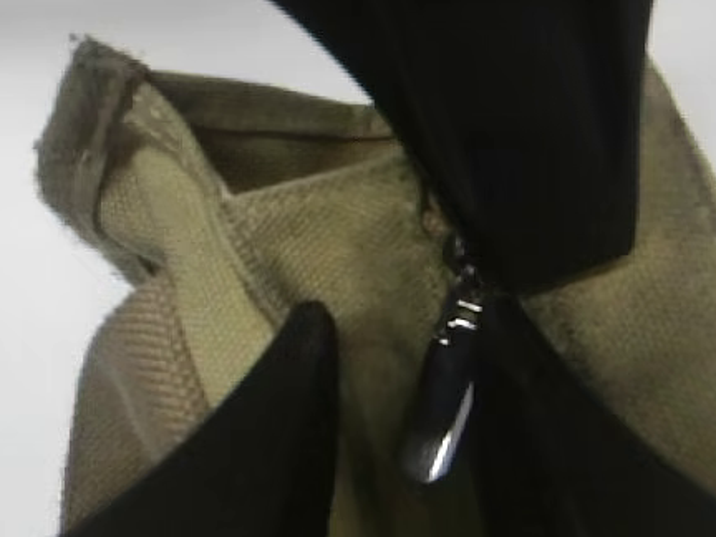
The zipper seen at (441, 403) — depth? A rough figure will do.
~11 centimeters
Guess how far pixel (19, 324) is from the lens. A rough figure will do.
~32 centimeters
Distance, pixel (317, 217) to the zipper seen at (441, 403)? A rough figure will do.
~3 centimeters
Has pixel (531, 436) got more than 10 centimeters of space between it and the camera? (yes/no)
No
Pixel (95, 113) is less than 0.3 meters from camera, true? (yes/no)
Yes
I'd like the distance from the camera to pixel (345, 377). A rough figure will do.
~11 centimeters
